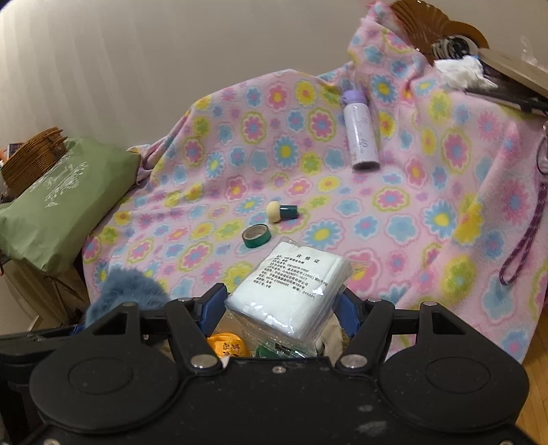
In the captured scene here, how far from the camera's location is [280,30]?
50.5cm

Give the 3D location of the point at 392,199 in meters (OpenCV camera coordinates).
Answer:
(0.191, -0.047, 0.404)

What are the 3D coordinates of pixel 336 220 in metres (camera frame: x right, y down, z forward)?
(0.092, -0.010, 0.413)

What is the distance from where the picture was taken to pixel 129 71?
0.57 metres

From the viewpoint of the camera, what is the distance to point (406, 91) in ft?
1.42

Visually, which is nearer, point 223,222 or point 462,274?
point 462,274

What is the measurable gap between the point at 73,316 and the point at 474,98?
2.16 metres

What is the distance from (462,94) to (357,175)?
0.29 metres

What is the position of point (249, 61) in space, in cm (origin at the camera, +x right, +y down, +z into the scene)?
(-8.1, -42.9, 55.7)

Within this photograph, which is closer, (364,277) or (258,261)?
(364,277)

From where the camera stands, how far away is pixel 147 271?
1.478 ft

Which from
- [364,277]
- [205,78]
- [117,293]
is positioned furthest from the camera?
[205,78]

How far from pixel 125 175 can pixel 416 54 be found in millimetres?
821

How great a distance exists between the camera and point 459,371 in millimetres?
44

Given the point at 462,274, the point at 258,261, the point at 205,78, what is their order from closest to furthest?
the point at 462,274
the point at 258,261
the point at 205,78

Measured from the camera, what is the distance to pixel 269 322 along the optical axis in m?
0.11

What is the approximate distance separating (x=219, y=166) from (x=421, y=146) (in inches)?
18.47

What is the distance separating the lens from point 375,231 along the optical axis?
1.170 feet

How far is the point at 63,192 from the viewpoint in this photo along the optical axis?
472 millimetres

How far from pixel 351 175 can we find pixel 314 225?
186 millimetres

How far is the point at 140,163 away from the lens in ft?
2.30

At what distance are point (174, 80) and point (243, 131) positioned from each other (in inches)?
10.83

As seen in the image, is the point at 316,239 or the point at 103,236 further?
the point at 103,236
